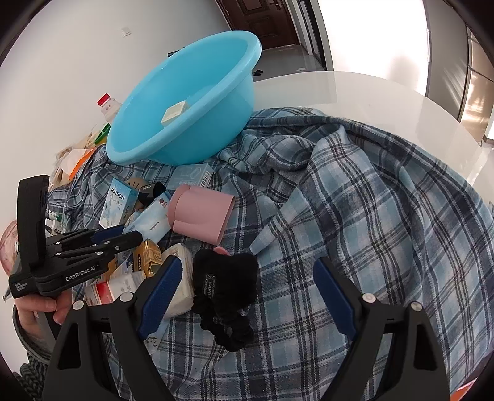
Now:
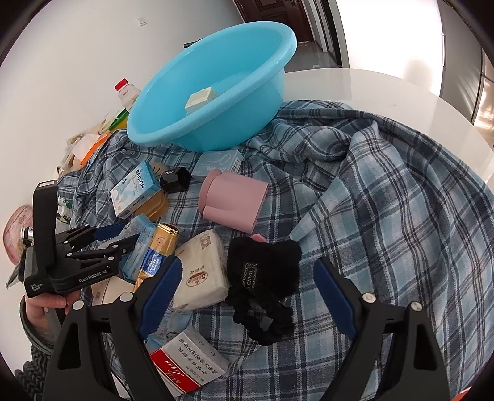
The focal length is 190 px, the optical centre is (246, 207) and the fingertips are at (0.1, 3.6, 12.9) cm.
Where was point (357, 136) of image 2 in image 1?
[320, 143]
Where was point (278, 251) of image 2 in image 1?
[234, 264]
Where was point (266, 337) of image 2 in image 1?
[231, 344]
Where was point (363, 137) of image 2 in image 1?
[326, 143]
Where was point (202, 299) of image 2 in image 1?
[173, 309]
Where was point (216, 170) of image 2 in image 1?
[185, 185]
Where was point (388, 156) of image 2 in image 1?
[354, 161]
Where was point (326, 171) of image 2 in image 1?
[290, 181]
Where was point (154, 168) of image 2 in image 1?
[134, 183]
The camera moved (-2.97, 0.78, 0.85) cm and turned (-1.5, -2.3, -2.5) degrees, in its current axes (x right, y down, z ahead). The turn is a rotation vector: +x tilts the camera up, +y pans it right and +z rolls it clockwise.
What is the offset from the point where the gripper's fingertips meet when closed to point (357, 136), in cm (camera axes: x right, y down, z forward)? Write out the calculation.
Match in image 1: (320, 143)
Lens distortion: too large to triangulate
Depth ~ 16.5 cm
Right of the camera ~ 11.7 cm
Down from the camera ~ -7.4 cm
From the fingertips = (right, down, depth) - fingertips = (11.7, -7.4, 16.5) - (0.1, 3.6, 12.9) = (11.6, -11.0, 3.6) cm
Between the fingers? no
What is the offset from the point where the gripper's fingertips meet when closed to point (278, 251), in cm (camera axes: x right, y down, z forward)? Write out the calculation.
Match in image 1: (234, 264)
Lens distortion: small
With the camera's turn undone = (234, 264) rotated by (1.5, 2.3, 2.5) degrees = (239, 258)
Disparity in x = 239 - 278 = -39 px
Pixels from centre = 239 - 246 = -7 px
Depth = (focal length * move right - pixels from centre * move ahead) / disparity = (190 * (-2.97) - (-7) * 0.85) / (-39) = (-564.3 - (-5.95)) / (-39) = -558.35 / (-39) = 14.3 cm
Right of the camera = (x - centre x) * depth / focal length = (278 - 246) * 14.3 / 190 = 2.4 cm
Down from the camera = (y - centre y) * depth / focal length = (251 - 207) * 14.3 / 190 = 3.3 cm
From the fingertips = (right, down, depth) - fingertips = (2.4, 3.3, 14.3) - (0.1, 3.6, 12.9) = (2.3, -0.3, 1.4) cm
Between the fingers? maybe
